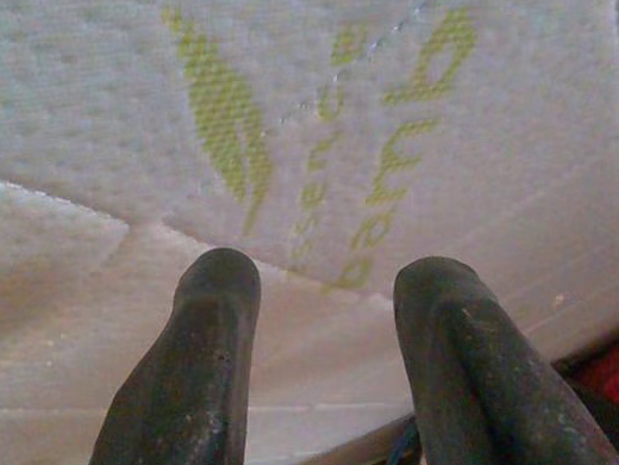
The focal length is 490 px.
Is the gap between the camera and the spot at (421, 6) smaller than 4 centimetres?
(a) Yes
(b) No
b
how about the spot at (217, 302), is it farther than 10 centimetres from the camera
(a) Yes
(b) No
b
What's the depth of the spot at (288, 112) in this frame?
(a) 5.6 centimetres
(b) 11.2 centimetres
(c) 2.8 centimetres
b
